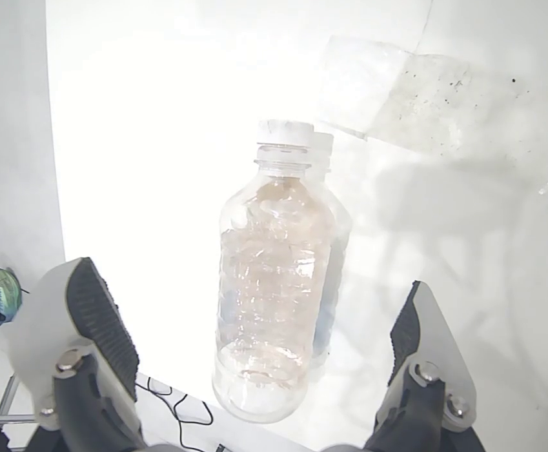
Range to pixel 419,2 in inches?
Answer: 6.6 inches
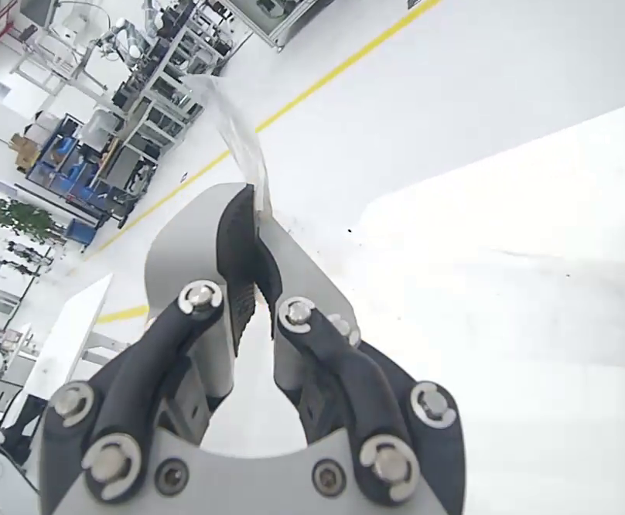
Range to pixel 110,197 in inches?
Answer: 206.9 inches
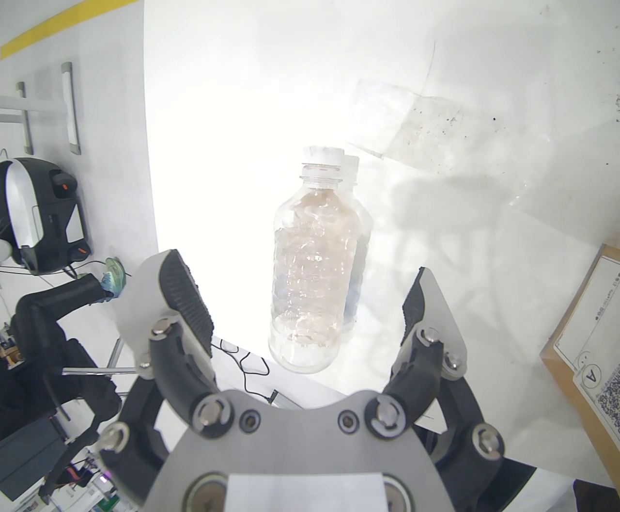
Range to the worktop located at 291,72 in inches?
Answer: 7.1 inches
